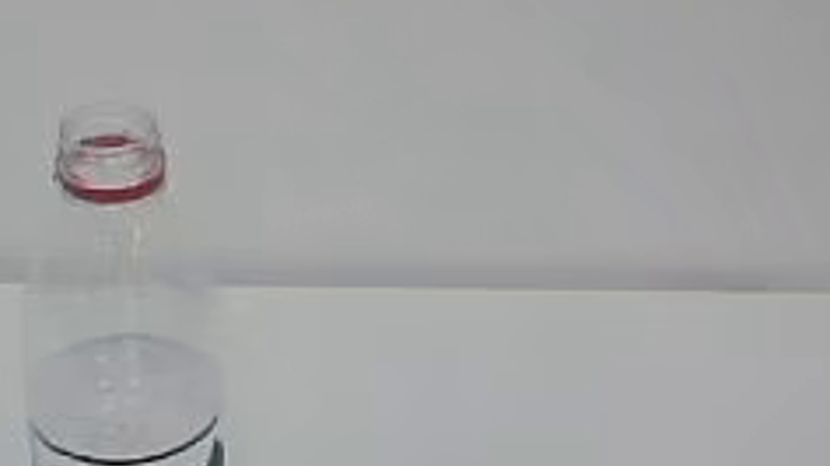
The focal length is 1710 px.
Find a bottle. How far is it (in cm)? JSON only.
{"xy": [127, 387], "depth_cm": 51.1}
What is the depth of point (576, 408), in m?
0.740
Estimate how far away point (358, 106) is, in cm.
76.5
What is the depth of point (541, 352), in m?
0.772
